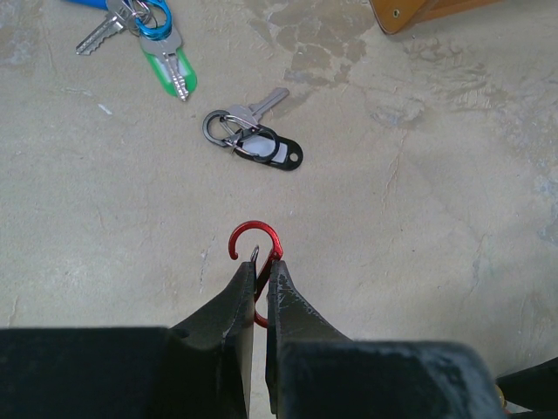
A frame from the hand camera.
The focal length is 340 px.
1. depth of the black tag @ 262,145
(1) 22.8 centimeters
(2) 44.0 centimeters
(1) 22.8 centimeters
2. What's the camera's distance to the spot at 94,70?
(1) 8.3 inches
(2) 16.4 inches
(1) 8.3 inches
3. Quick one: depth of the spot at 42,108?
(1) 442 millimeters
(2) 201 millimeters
(2) 201 millimeters
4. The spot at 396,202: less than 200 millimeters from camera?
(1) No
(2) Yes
(1) No
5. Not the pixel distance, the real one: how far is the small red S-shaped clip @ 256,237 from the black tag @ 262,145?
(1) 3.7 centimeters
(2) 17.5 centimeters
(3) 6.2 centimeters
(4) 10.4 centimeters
(3) 6.2 centimeters
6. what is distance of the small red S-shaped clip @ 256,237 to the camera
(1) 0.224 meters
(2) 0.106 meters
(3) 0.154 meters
(1) 0.224 meters
